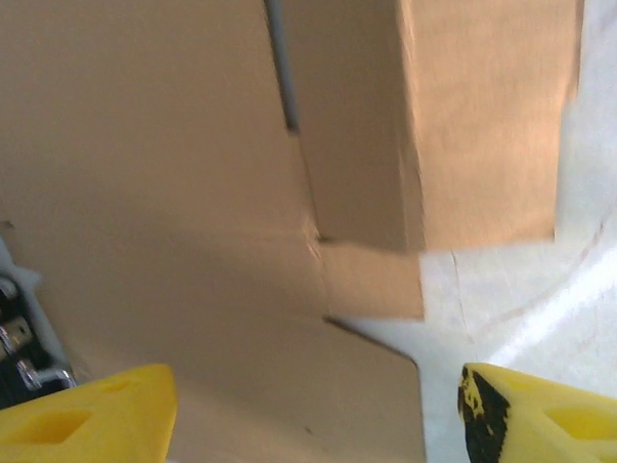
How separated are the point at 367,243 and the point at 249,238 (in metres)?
0.07

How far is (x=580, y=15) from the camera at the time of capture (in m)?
0.12

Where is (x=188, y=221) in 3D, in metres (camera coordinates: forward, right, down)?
(0.240, -0.071, -0.006)

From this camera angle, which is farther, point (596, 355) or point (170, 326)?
point (170, 326)

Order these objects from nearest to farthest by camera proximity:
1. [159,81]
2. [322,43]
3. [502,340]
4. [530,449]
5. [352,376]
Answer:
[530,449] < [322,43] < [502,340] < [159,81] < [352,376]

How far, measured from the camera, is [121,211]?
26.5 centimetres

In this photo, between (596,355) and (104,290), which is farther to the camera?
(104,290)

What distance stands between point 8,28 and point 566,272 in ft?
1.05

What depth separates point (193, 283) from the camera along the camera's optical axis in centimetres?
26.4

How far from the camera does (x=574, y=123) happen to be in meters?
0.14

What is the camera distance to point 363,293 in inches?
8.08

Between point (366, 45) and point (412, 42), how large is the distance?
0.057 ft

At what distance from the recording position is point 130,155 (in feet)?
0.78

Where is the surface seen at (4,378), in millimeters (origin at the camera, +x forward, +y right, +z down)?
(385, -294, 142)

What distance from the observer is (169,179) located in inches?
9.14

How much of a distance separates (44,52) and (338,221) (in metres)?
0.20

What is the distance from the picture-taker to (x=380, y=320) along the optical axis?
208mm

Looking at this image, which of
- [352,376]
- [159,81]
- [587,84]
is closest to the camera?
[587,84]

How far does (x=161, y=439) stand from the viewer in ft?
0.28

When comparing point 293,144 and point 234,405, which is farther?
point 234,405

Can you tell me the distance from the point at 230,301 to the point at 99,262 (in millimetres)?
122

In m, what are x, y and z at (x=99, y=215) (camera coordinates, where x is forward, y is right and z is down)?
(0.278, -0.145, -0.011)

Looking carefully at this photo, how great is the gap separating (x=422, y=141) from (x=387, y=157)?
0.02 m
